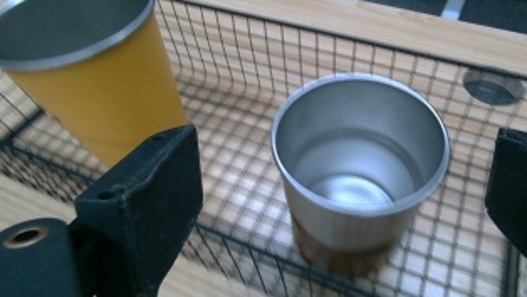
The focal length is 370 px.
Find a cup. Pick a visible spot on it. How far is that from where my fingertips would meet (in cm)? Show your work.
Where the fingertips would meet: pixel (342, 155), depth ≈ 11.2 cm
Cup: pixel (361, 141), depth ≈ 22.2 cm
Forward = object depth - fingertip depth = 22.2 - 11.2 = 11.0 cm
Right of the fingertips ≈ 2.1 cm
Down from the fingertips ≈ -0.2 cm
Total distance = √(forward² + right² + down²) = √(11.0² + 2.1² + (-0.2)²) = 11.2 cm
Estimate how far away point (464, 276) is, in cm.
20.5
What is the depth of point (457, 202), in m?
0.234
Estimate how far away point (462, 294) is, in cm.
19.8
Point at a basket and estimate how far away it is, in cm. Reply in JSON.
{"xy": [455, 286], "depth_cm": 20.1}
